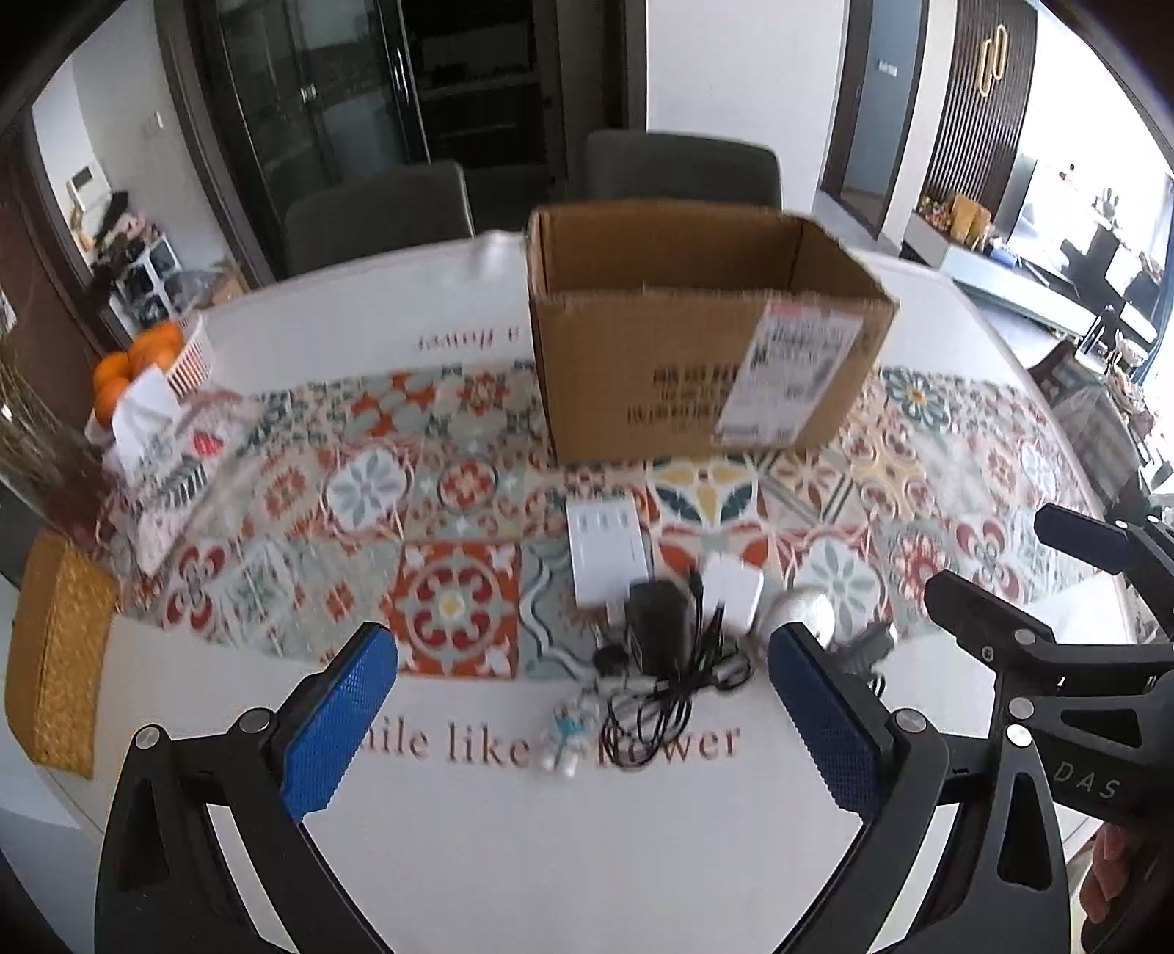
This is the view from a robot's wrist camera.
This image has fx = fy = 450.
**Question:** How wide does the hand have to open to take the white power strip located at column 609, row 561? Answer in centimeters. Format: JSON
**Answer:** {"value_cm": 4.9}

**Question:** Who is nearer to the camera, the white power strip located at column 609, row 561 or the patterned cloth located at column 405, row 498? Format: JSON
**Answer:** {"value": "white power strip"}

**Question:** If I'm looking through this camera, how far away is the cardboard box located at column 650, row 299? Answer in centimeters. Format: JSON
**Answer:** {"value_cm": 22.4}

